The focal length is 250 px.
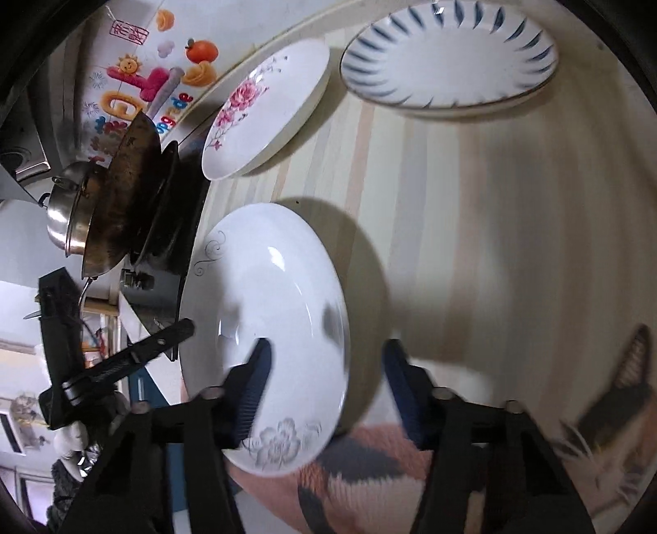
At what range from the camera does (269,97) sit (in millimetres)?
263

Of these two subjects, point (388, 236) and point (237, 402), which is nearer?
point (237, 402)

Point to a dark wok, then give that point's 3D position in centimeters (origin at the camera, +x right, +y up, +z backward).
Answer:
(123,197), at (-26.5, 10.8, -23.6)

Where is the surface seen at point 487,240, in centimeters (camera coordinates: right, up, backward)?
(8.2, 2.1, -11.1)

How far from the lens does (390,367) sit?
102 millimetres

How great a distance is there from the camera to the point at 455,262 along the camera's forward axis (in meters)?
0.12

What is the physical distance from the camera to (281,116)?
0.775 ft

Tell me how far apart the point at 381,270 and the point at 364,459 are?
4.71 inches

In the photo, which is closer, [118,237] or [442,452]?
[442,452]

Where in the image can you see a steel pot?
[65,213]

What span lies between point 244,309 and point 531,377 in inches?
8.49

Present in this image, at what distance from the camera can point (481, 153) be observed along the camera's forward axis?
11.5cm

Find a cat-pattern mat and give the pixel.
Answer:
(575, 443)

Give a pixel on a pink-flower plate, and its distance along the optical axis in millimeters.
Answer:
[267,107], 260 millimeters

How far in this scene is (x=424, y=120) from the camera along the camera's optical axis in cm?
13.9

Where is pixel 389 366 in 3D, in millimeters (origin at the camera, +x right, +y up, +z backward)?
(26, -37, -103)

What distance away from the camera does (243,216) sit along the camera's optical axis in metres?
0.20

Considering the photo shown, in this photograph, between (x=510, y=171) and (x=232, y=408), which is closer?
(x=232, y=408)

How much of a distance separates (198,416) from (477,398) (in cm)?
12.3

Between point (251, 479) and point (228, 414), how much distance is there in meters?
0.19

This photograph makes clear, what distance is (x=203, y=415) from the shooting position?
6.4 cm

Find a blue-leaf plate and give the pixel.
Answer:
(447, 53)
